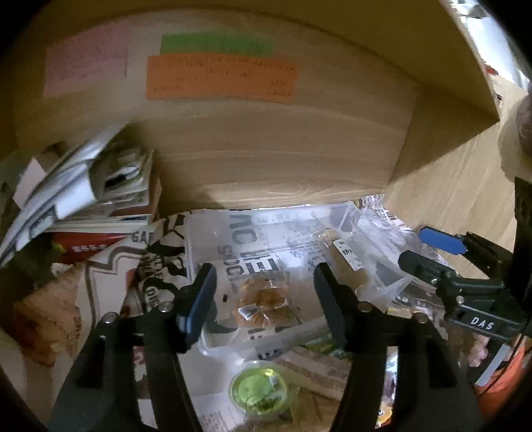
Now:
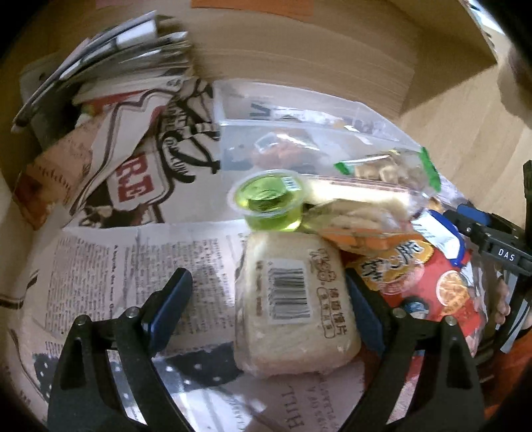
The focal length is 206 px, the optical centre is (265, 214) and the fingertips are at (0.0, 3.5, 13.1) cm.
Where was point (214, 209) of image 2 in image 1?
[211, 380]
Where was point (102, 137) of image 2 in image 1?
[83, 297]
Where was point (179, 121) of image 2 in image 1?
[156, 263]
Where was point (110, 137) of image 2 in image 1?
[91, 298]
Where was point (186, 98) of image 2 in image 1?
[157, 241]
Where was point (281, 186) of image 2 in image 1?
[269, 390]
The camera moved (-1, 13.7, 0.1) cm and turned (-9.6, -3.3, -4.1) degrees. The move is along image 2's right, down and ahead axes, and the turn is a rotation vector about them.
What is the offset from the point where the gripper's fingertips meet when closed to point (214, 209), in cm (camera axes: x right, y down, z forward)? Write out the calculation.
Match in image 1: (211, 380)
Lens distortion: too large to triangulate
Depth ≈ 17.1 cm
Right of the camera = (x - centre x) × depth / focal length = (214 - 265) × 17.1 / 206 = -4.2 cm
Down from the camera = (y - centre y) × depth / focal length = (209 - 214) × 17.1 / 206 = -0.4 cm
From the fingertips = (right, down, depth) - fingertips = (-4.2, -0.4, 17.1) - (0.0, 3.5, 13.1) = (-4.2, -3.9, 4.0) cm
Between the fingers? no
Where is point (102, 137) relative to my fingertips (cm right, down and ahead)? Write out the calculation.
Match in image 1: (83, 297)
Lens distortion: too large to triangulate
Depth ≈ 16.5 cm
Right of the camera ≈ -18.5 cm
Down from the camera ≈ -8.8 cm
From the fingertips = (right, down, depth) - fingertips = (-18.5, -8.8, 16.5) - (0.0, 3.5, 13.1) = (-18.5, -12.3, 3.4) cm
Between the fingers? no
